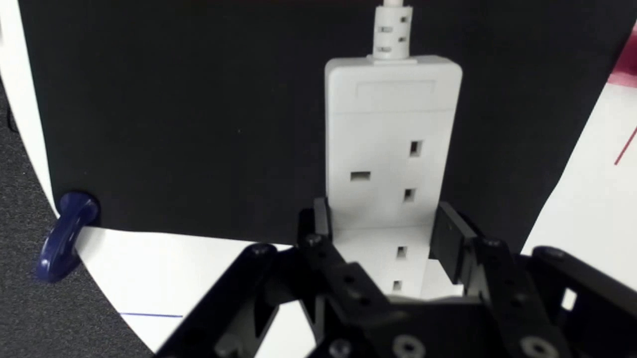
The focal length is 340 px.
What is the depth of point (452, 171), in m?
0.294
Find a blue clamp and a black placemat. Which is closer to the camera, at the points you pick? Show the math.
Blue clamp: at (58, 261), depth ≈ 29.0 cm
Black placemat: at (177, 81), depth ≈ 25.7 cm
Compare the depths: 25.7 < 29.0
Closer: black placemat
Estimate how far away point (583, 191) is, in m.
0.310
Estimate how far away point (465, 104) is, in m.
0.270
